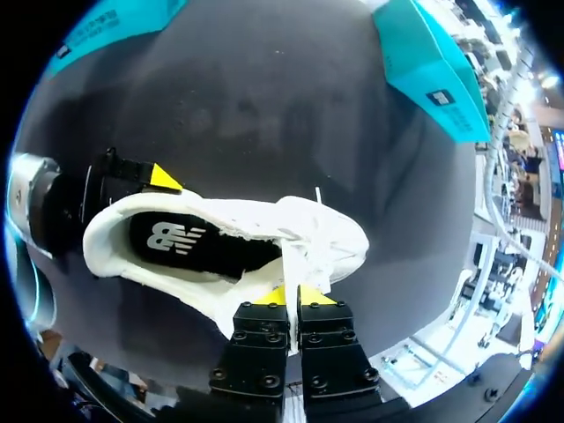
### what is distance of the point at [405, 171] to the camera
Close to 11.6 inches.

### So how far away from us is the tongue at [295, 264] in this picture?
Close to 4.8 inches.

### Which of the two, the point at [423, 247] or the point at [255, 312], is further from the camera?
The point at [423, 247] is more distant.

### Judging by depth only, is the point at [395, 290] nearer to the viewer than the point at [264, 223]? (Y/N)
N.

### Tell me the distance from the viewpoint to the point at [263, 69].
About 7.3 inches from the camera.

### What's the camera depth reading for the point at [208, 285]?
I'd estimate 5.2 inches.

